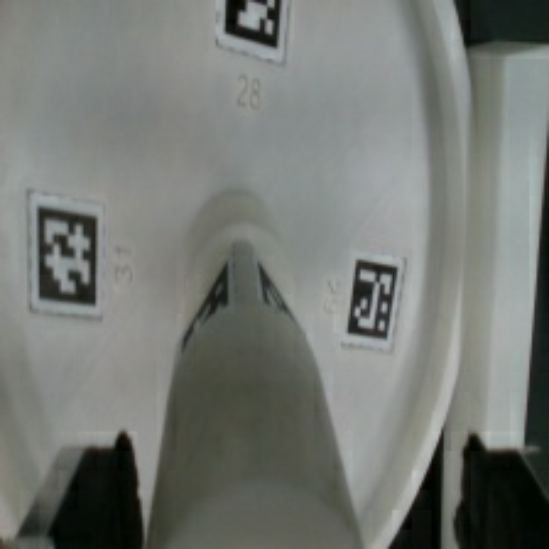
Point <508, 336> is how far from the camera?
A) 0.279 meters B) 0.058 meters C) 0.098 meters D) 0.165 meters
D
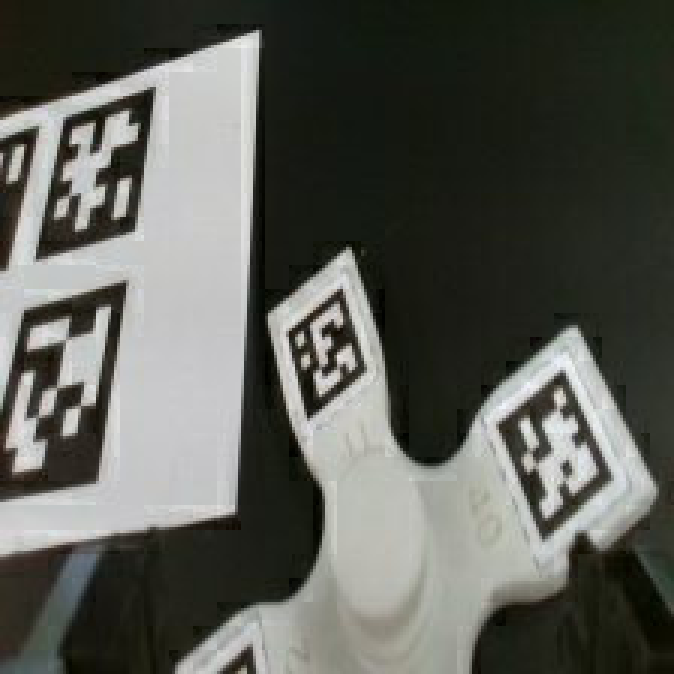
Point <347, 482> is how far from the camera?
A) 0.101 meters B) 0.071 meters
A
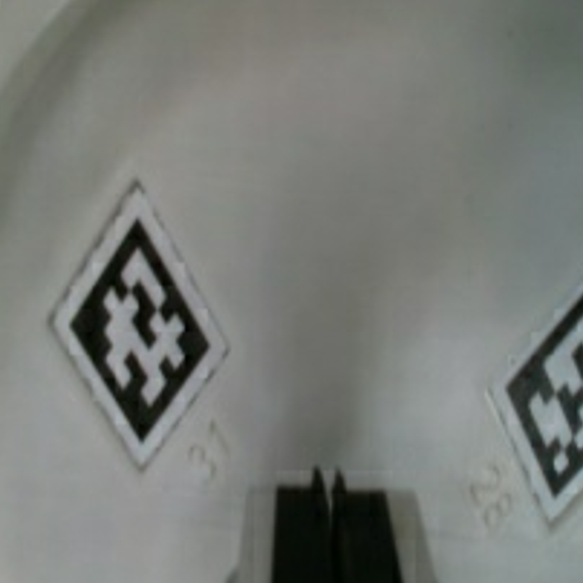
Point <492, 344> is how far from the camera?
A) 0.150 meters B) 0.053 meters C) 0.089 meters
C
